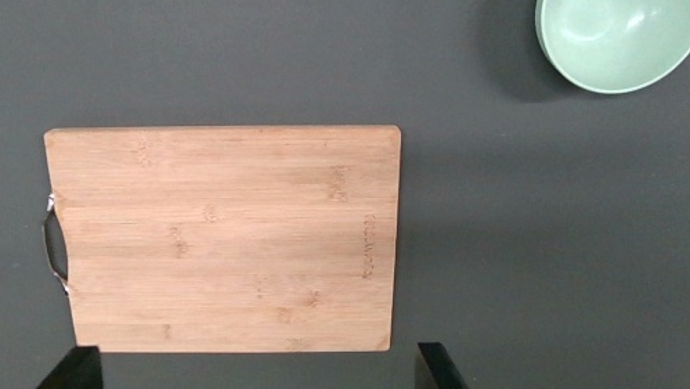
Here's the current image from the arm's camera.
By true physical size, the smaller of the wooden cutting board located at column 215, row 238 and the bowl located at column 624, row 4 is the bowl.
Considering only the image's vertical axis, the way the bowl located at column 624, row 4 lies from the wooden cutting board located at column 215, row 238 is up.
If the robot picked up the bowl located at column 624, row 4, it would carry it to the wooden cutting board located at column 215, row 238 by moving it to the left in the frame.
